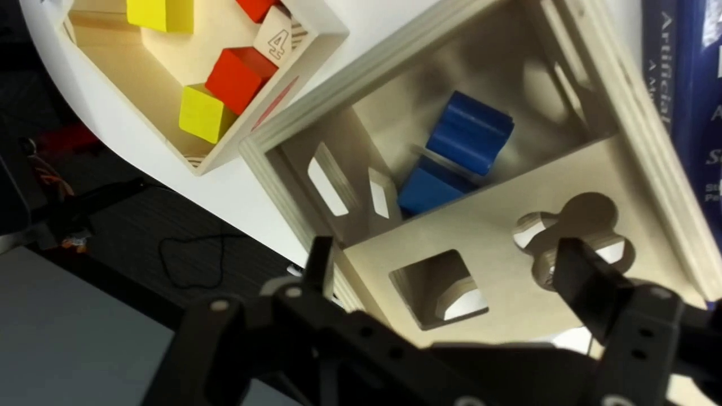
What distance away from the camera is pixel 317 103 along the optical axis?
0.158 metres

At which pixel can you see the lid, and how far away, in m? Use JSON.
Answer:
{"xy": [499, 230], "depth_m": 0.172}

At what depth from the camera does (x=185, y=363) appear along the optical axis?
8.7 centimetres

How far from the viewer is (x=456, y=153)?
0.247 meters

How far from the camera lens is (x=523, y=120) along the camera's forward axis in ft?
0.887

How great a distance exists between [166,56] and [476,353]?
329 mm

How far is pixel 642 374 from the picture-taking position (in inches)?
3.05

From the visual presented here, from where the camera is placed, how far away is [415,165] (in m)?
0.279

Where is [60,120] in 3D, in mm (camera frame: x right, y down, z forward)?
(-960, -265, 1309)

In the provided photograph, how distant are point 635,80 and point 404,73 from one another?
0.537ft

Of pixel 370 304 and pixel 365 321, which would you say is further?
pixel 370 304

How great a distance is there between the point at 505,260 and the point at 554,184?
0.039 meters

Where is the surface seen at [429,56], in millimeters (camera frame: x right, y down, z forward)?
(43, -97, 269)

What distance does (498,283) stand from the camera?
18.2cm

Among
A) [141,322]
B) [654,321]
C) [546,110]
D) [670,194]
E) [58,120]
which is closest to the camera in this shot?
[654,321]

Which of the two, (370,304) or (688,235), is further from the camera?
(370,304)

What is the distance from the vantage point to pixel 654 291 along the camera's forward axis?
0.114 meters

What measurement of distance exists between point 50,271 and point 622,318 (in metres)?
1.870
